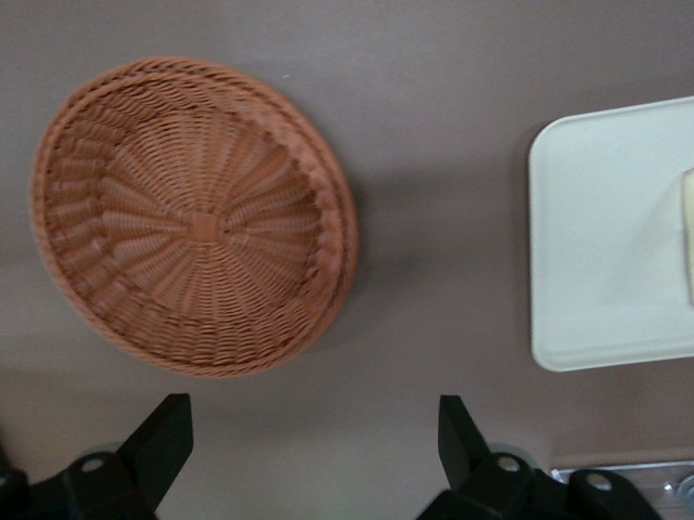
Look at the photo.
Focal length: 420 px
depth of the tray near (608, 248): 415 millimetres.
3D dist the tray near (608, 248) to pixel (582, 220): 42 millimetres.
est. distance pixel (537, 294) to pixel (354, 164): 230 millimetres.
